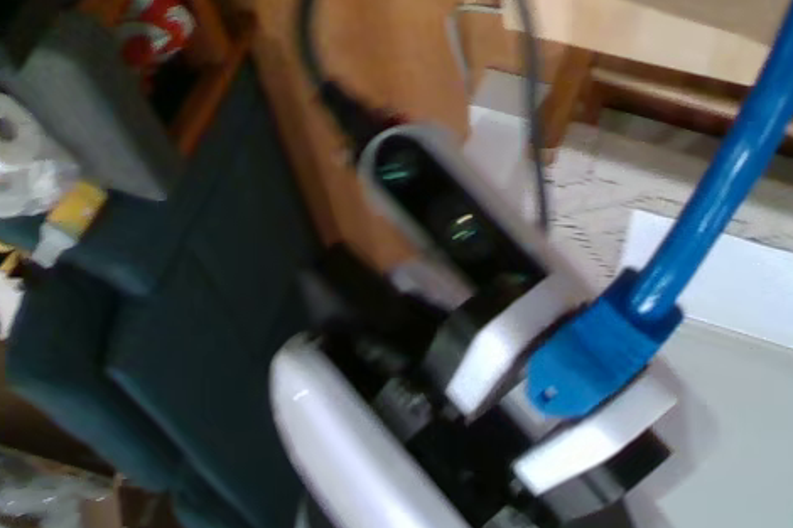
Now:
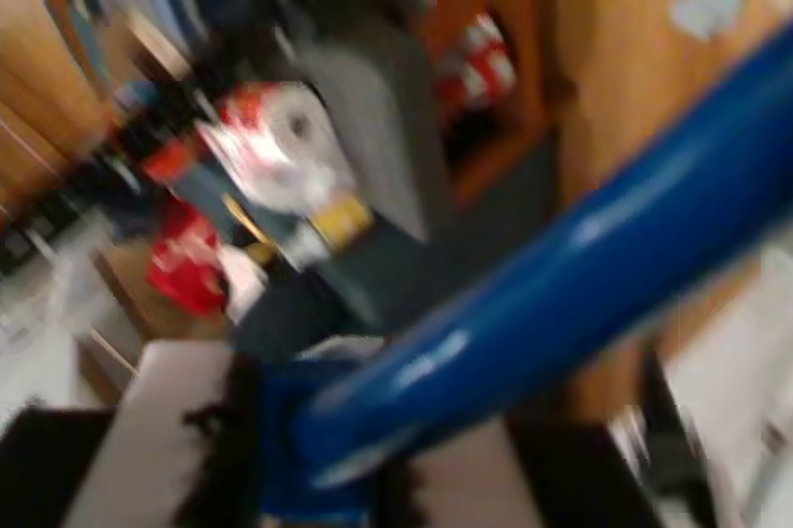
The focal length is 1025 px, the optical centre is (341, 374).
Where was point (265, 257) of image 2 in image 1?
[12, 265]
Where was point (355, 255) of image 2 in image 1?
[100, 234]
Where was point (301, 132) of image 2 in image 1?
[5, 133]
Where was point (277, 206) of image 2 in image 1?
[6, 212]
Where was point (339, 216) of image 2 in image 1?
[74, 203]
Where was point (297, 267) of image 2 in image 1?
[47, 264]
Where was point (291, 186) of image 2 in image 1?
[14, 189]
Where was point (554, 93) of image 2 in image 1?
[235, 25]
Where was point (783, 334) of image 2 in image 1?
[508, 180]
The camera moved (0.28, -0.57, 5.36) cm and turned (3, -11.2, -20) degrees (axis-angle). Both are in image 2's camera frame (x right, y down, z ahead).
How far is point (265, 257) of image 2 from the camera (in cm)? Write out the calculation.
Same point in image 1: (12, 265)
Lens distortion: small
With the camera's turn undone = (12, 265) rotated by (-3, 11.2, 20) degrees = (265, 254)
Shift in y = 254 - 257 = -3 px, too small to triangulate
Depth by eye: about 221.7 cm
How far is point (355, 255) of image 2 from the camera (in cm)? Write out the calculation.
Same point in image 1: (100, 234)
Lens distortion: small
With the camera's turn undone = (100, 234) rotated by (-3, 11.2, 20) degrees = (353, 252)
Shift in y = 252 - 255 = -3 px, too small to triangulate
Depth by eye: about 196.8 cm
